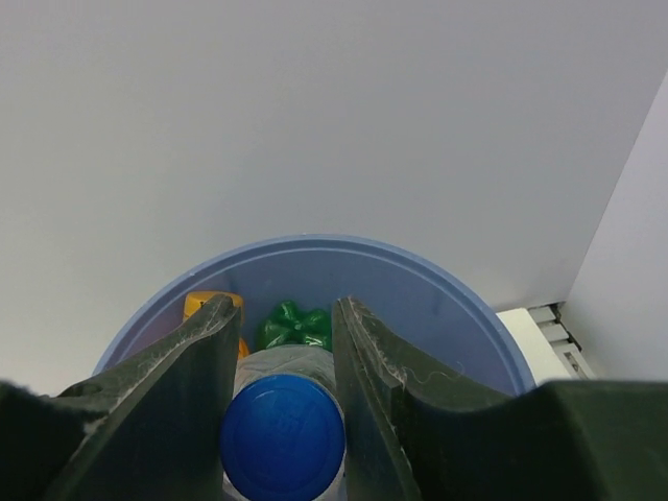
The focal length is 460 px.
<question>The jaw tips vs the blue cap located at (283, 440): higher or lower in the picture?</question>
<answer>higher</answer>
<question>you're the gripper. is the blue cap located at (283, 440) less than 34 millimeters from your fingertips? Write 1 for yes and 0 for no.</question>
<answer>0</answer>
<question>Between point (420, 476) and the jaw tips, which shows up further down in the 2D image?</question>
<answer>point (420, 476)</answer>
